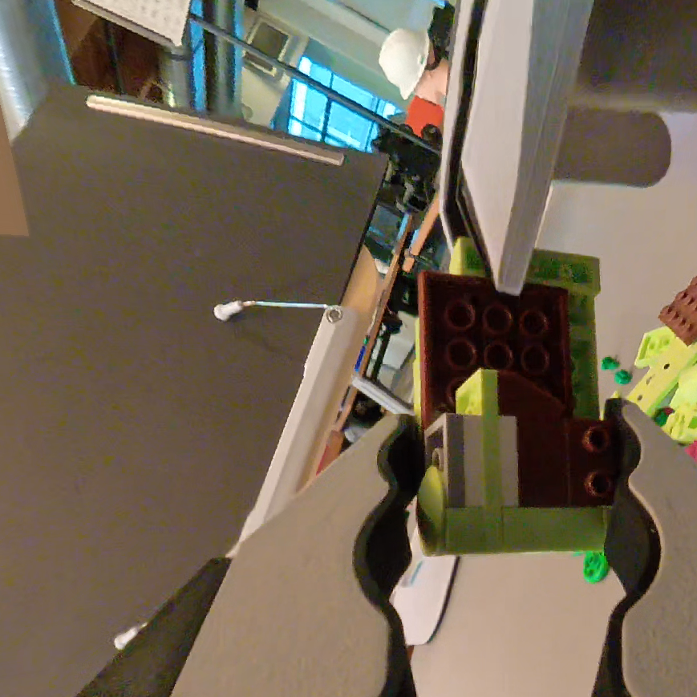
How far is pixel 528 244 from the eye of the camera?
129 mm

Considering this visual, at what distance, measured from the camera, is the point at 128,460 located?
49.3cm

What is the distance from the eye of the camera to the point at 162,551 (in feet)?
1.508

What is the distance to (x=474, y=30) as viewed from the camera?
169 millimetres

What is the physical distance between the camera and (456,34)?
19.0 cm

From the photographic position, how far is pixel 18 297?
568mm

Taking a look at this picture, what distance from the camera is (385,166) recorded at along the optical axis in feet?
1.758

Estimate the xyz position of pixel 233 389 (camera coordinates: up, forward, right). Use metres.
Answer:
(-0.035, 0.494, -0.075)

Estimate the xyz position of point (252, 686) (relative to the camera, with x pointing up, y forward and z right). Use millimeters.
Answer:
(-39, 72, -11)

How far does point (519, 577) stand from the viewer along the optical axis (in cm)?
32.5

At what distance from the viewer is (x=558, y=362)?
0.433ft
